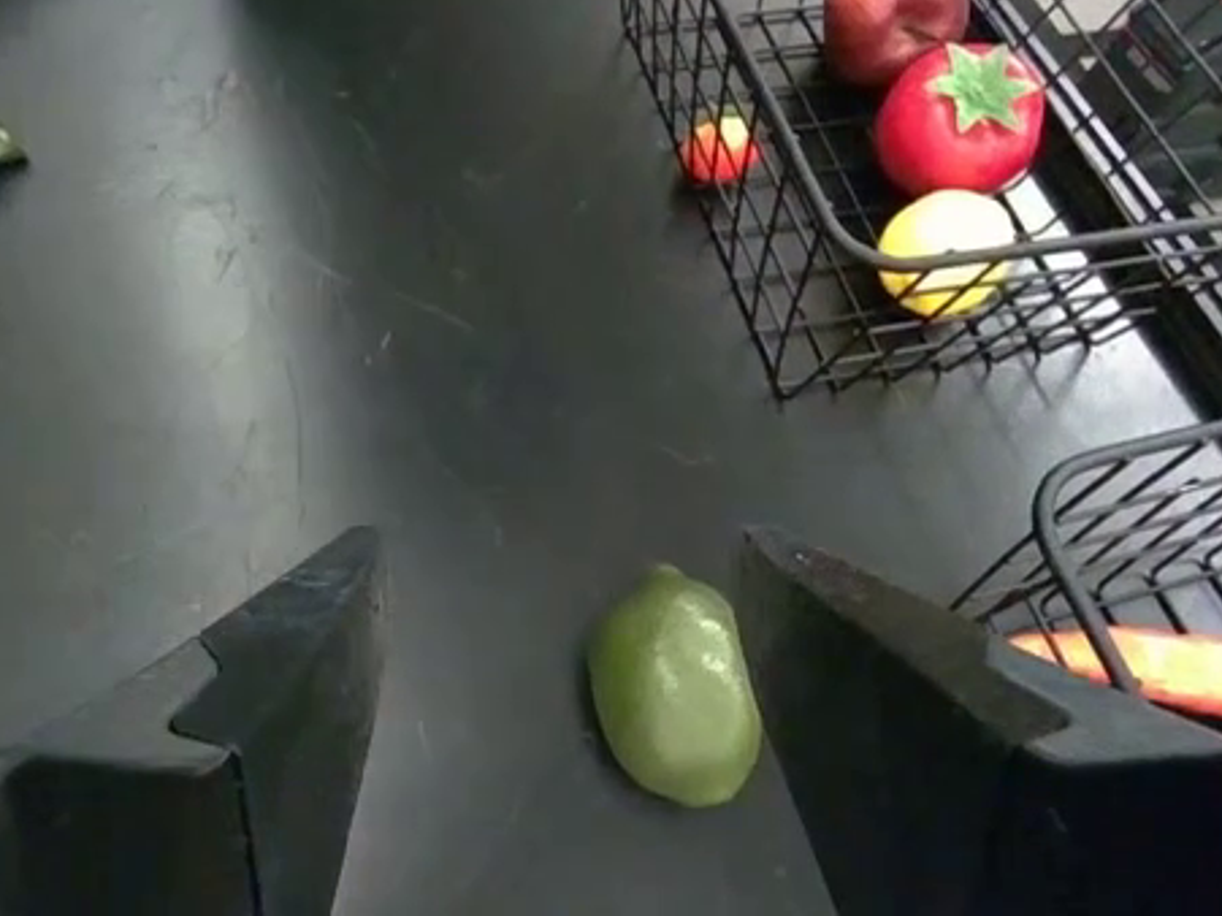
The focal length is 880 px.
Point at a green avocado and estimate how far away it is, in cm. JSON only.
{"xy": [676, 681], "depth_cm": 27.6}
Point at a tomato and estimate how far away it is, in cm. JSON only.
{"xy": [960, 117], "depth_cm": 37.6}
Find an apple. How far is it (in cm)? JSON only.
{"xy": [898, 1], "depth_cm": 41.0}
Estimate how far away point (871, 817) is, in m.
0.076
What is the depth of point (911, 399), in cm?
38.0
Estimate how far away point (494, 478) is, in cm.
35.1
